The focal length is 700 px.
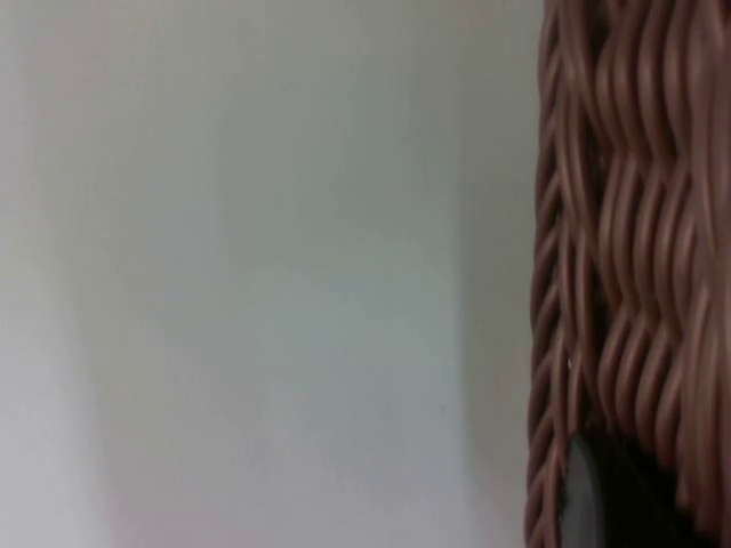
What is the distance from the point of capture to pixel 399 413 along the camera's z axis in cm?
24.8

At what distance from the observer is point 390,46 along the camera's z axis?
0.730 feet

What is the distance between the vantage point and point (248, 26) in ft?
0.68

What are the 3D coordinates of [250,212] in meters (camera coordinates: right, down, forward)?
(-0.037, -0.023, 0.216)

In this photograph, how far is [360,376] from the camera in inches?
9.43

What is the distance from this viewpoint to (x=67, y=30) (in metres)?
0.19

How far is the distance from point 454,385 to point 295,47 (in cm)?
12.8

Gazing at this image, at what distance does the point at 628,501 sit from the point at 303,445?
135mm

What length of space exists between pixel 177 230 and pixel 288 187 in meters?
0.04

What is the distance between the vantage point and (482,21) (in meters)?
0.23

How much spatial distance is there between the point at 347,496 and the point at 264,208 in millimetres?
105

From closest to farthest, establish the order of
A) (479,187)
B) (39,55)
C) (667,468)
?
(667,468) < (39,55) < (479,187)

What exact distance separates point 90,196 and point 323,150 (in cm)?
7.0

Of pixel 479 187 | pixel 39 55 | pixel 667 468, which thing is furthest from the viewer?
pixel 479 187

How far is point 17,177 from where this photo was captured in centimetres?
18.8

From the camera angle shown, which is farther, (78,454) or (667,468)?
(78,454)

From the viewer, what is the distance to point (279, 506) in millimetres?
236

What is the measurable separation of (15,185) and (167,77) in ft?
0.17

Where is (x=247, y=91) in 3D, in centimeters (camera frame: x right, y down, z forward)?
(-3.7, -5.8, 21.0)

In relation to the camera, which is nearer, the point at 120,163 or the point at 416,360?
the point at 120,163

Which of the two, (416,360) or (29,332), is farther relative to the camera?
(416,360)

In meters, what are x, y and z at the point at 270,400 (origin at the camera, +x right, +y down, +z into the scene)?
(-0.033, 0.037, 0.229)

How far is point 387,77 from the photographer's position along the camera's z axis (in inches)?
8.80
